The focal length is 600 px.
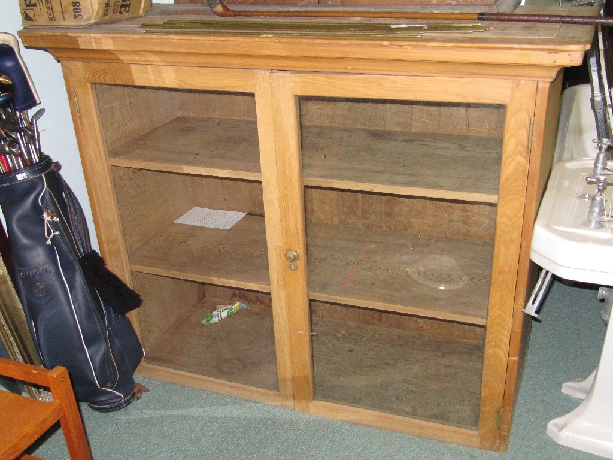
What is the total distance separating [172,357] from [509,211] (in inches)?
49.1

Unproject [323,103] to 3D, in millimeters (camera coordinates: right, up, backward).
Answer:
(41, 301, -1431)

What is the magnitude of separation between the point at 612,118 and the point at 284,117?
93cm

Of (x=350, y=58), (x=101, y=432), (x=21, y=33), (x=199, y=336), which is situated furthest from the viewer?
(x=199, y=336)

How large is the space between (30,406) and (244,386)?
725 millimetres

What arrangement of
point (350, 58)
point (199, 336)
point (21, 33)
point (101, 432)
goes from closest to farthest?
point (350, 58) < point (21, 33) < point (101, 432) < point (199, 336)

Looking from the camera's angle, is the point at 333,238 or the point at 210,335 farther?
the point at 210,335

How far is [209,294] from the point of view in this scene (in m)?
2.37

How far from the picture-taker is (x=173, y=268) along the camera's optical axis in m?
1.85

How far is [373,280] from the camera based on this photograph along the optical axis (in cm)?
170

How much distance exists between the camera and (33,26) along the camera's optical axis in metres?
1.58

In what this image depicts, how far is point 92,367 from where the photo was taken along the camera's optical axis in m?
1.74

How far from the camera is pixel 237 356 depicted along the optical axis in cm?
205

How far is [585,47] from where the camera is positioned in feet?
3.65

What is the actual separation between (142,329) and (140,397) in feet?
0.72

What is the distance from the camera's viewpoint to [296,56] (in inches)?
52.1

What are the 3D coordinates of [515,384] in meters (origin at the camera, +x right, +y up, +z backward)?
(0.55, -0.41, -1.58)

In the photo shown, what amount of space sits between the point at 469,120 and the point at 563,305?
1254 mm

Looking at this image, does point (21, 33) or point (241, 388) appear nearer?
point (21, 33)

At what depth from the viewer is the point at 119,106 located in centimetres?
172

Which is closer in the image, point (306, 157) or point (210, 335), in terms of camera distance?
point (306, 157)

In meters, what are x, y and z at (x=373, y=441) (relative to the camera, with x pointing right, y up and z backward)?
(0.19, -0.62, -1.75)

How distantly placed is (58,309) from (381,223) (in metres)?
0.99
